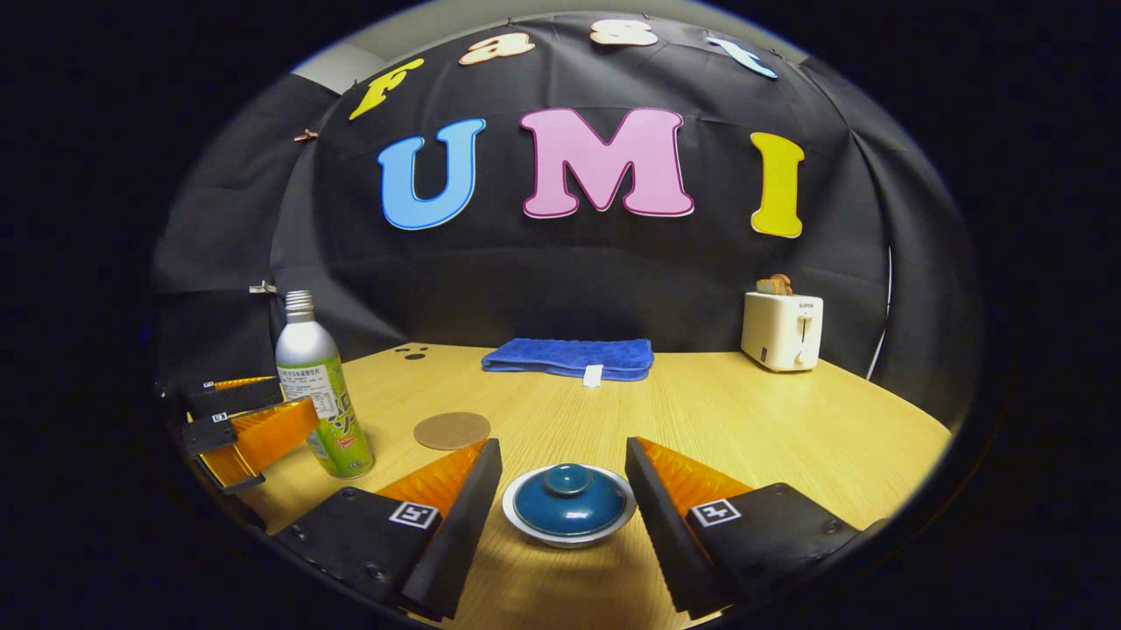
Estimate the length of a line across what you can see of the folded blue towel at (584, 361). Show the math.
Actual size: about 36.9 cm
Edges: (481, 361), (652, 362)
Size in the image = sqrt((652 - 481)^2 + (362 - 361)^2) = 171 px
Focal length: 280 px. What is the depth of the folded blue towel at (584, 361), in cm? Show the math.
Distance from the camera = focal length * actual size / size in the image = 280 * 36.9 / 171 = 60.4 cm
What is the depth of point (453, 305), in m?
0.724
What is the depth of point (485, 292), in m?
0.693
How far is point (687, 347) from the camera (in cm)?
66.3
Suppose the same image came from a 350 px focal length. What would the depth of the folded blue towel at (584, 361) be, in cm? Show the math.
Distance from the camera = focal length * actual size / size in the image = 350 * 36.9 / 171 = 75.5 cm
